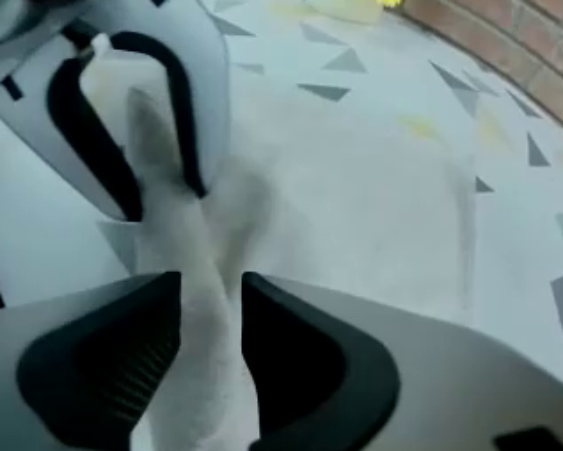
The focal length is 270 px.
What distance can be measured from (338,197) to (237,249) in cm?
7.8

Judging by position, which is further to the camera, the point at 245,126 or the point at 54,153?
the point at 245,126

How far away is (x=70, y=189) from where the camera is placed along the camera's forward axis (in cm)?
14.2

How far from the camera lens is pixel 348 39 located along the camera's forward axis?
296 millimetres

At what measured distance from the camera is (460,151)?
0.797ft

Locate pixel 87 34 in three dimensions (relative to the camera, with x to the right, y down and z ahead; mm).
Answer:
(-69, -67, 64)

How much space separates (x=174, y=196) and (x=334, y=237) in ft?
0.330

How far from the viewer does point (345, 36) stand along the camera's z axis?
11.73 inches

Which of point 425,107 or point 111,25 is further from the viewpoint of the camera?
point 425,107

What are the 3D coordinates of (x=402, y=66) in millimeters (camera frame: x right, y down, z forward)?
(160, -184, 291)

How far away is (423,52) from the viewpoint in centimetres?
32.5

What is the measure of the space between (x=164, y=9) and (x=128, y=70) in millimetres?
183

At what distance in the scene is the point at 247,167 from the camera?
0.182 meters

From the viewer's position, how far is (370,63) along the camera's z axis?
0.279 m

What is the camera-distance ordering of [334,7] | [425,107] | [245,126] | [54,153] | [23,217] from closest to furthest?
[54,153]
[23,217]
[245,126]
[425,107]
[334,7]

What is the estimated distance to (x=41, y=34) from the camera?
1.98 inches

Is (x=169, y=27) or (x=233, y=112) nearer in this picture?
(x=169, y=27)

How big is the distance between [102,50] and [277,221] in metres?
0.258

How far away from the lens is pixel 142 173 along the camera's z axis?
0.136 m

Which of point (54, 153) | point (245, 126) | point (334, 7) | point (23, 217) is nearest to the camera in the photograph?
point (54, 153)

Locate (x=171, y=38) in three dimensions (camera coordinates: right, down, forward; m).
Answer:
(-0.038, -0.067, 0.074)

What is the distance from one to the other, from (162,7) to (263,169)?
0.126 m

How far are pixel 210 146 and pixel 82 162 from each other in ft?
0.195
